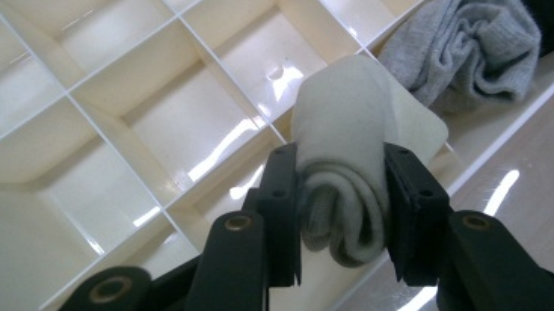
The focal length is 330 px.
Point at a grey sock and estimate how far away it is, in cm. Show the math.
Pixel: (462, 49)
Opposite edges: (427, 5), (511, 100)
Size in the image = √((511 − 427)² + (100 − 5)²) = 127 px
Real size ≈ 5.6 cm
Depth = focal length × real size / size in the image = 330 × 5.6 / 127 = 14.6 cm
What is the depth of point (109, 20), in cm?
18.6
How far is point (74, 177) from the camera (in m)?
0.175
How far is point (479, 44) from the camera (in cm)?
14.1
